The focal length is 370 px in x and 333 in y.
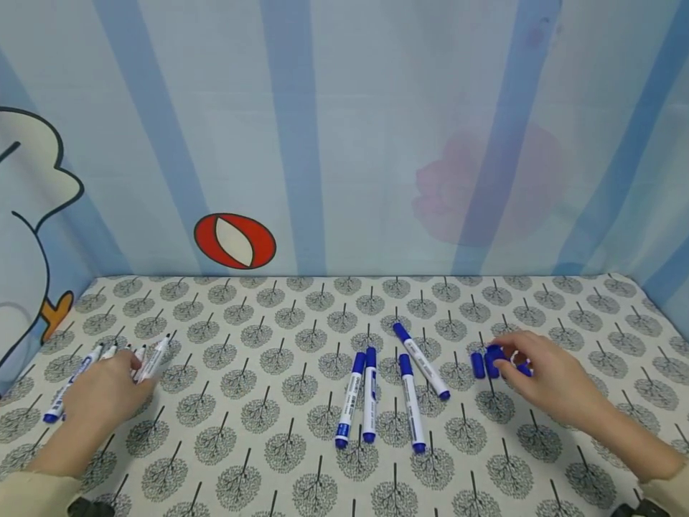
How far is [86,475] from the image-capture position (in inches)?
16.74

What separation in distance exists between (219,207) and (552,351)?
51.7cm

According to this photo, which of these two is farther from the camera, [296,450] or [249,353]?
[249,353]

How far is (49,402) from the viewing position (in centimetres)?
49.3

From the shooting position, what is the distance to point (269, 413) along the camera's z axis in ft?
1.60

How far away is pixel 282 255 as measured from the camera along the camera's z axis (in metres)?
0.67

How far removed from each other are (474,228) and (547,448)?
356mm

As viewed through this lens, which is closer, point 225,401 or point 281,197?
point 225,401

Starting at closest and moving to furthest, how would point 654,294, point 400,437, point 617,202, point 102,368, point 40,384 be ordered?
1. point 102,368
2. point 400,437
3. point 40,384
4. point 617,202
5. point 654,294

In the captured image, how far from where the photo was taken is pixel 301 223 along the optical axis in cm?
61.6

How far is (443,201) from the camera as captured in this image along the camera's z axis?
59.2 cm

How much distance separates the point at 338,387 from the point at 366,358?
6.1 cm

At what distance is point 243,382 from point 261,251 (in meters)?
0.25

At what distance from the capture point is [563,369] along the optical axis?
38.2 cm

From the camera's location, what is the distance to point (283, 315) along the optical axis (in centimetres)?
61.9

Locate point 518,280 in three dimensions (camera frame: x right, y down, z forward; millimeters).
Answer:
(320, 46, 685)

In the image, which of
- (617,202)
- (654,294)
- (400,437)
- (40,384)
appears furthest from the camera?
(654,294)

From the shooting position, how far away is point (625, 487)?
0.42 m

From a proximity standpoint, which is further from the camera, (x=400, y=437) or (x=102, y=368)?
(x=400, y=437)

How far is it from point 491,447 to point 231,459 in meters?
0.32

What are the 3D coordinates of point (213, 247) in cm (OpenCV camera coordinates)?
(-23.3, -2.2, 65.9)

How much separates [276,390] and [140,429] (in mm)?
174

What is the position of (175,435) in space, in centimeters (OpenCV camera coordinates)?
(-21.2, 24.5, 46.5)
